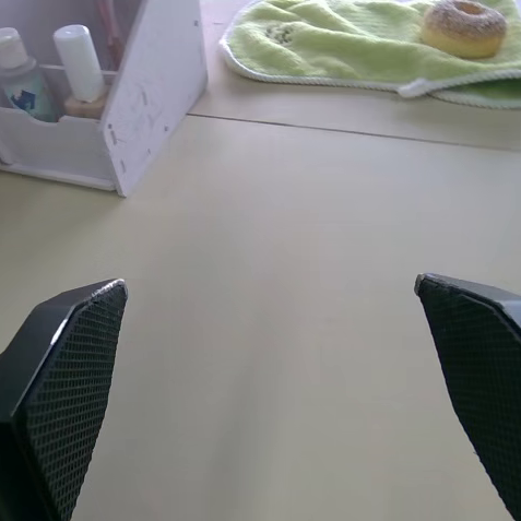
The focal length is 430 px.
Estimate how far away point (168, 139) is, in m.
0.399
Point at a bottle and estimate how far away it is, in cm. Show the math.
Pixel: (16, 70)
Opposite edges: (1, 86), (38, 70)
Span in pixels = sqrt((38 - 1)^2 + (86 - 70)^2) = 40 px
Physical span: about 2.9 cm
Depth = focal length * physical span / span in pixels = 430 * 2.9 / 40 = 31.2 cm
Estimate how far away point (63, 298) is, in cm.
7.8
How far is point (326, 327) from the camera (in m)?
0.257
